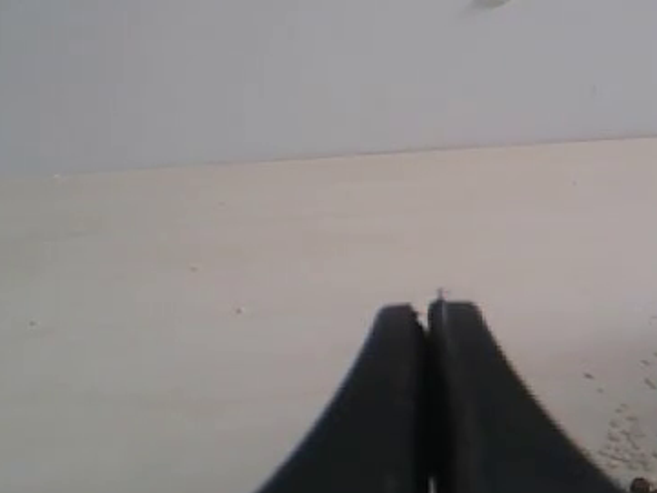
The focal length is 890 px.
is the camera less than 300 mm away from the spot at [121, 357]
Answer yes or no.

No.

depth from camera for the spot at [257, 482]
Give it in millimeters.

429 mm.

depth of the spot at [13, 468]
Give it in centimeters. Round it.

45 cm.

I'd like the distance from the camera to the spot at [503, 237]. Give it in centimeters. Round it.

60 cm.

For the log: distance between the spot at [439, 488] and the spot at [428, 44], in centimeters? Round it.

60 cm.

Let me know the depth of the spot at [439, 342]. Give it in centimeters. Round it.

10 cm.

